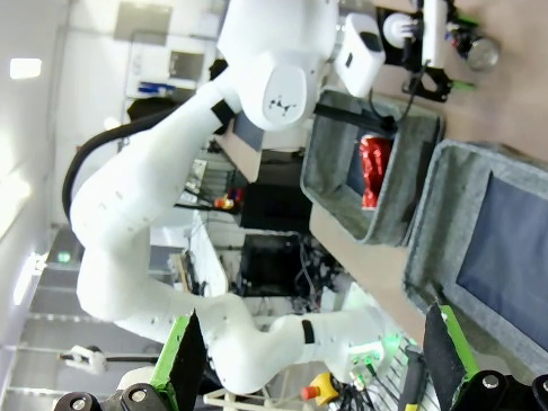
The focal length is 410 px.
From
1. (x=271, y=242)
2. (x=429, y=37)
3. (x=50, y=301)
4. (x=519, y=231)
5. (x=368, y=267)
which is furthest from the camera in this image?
(x=50, y=301)

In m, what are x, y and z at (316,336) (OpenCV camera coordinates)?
(0.091, 0.281, 0.861)

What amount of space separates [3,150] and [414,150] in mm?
3907

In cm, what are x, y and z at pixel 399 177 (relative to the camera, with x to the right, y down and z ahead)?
(18.2, -4.1, 58.2)

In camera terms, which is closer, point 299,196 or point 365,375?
point 365,375

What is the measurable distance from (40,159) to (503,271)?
5150mm

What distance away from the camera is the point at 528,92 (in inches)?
16.96

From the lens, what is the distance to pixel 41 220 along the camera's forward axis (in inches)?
181.33

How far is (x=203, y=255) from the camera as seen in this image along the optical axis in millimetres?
2386

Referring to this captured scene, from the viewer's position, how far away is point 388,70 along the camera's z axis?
721mm

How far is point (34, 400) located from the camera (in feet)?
9.759

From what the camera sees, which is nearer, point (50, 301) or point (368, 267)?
point (368, 267)

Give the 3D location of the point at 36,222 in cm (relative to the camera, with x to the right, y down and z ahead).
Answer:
(-283.6, 19.0, 440.4)

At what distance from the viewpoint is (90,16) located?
4.843 m

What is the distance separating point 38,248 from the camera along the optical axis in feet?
14.605

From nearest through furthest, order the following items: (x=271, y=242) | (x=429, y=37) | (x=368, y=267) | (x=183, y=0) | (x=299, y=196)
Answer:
(x=429, y=37) → (x=368, y=267) → (x=299, y=196) → (x=271, y=242) → (x=183, y=0)

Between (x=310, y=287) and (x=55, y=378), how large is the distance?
2540mm

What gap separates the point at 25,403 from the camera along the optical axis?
2902mm

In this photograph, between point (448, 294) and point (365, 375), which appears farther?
point (365, 375)

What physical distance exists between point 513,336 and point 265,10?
1.564 feet

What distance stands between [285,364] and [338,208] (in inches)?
13.63

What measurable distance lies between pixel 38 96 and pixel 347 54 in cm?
491.0

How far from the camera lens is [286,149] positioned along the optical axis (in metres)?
2.931
